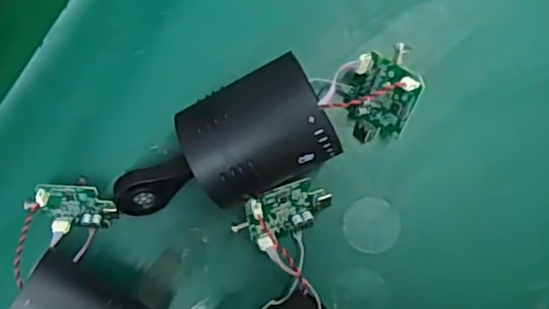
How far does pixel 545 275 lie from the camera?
12.85 inches

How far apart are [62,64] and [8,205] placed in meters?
0.088

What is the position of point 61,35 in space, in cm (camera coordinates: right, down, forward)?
(-12.4, -6.9, 32.9)

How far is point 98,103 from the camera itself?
1.071ft

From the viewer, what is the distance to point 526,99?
0.334m

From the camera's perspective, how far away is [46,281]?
0.269 m

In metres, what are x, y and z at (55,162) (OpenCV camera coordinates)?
(-0.125, 0.004, 0.321)

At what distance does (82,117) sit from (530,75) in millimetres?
241

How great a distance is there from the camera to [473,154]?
1.089ft

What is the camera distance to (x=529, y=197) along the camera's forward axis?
331mm

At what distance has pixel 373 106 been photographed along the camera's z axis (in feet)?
1.035

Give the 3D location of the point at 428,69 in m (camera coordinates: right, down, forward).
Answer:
(0.078, -0.045, 0.332)

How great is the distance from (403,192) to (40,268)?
0.191 m

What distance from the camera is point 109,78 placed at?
0.329m

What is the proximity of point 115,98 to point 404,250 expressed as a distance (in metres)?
0.178

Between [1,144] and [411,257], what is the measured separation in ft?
0.773

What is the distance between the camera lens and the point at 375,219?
32.7 cm
